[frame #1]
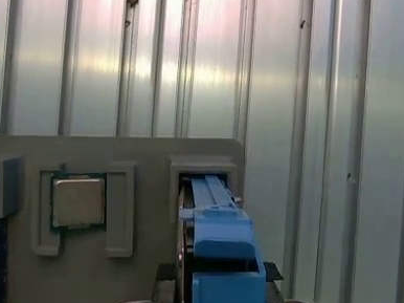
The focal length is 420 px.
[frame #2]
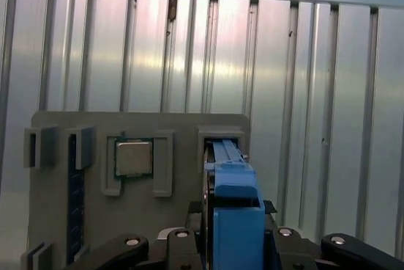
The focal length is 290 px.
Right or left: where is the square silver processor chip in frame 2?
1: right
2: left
2
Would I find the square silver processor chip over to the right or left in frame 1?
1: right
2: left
2
